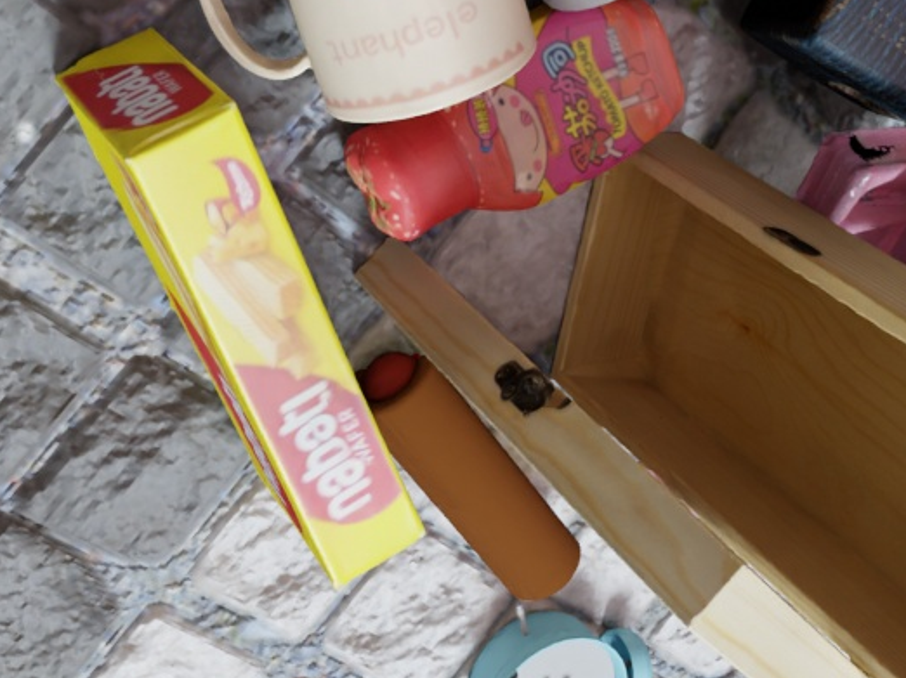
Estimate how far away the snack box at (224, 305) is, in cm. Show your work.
Opposite edges: (120, 43), (383, 564)
Physical size ~ 21.3 cm
Size in pixels = sqrt((383 - 120)**2 + (564 - 43)**2) = 584 px
Focal length ~ 1590 px
Distance = focal length * physical size / size in pixels = 1590 * 21.3 / 584 = 58.0 cm
